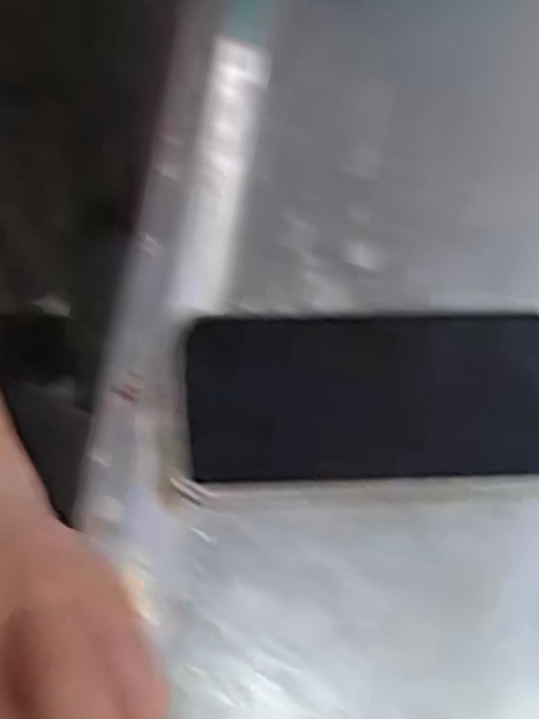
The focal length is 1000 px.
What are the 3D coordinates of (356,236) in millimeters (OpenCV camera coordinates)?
(35, -48, 429)

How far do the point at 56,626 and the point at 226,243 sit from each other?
21.3 cm

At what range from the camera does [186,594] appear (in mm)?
358

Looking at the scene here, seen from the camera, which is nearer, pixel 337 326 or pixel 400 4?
pixel 337 326

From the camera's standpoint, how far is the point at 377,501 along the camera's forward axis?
0.37m

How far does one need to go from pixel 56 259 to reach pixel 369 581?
0.57 metres

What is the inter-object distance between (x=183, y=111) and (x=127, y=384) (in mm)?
120

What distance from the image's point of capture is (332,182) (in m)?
0.44

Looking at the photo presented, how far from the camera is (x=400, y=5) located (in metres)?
0.59

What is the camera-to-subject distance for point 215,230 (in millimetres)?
423

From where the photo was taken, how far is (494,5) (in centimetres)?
57.4

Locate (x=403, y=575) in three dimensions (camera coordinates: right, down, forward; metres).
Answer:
(0.049, 0.080, 0.366)

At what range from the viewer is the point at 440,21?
60.2cm

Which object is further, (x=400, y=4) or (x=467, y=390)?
(x=400, y=4)

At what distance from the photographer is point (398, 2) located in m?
0.59

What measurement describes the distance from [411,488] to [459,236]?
0.11 metres

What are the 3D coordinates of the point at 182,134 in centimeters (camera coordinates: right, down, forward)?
(-3.7, -9.1, 43.2)

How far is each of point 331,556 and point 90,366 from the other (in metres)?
0.46

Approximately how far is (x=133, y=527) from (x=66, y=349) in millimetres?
441

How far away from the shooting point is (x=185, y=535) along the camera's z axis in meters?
0.37
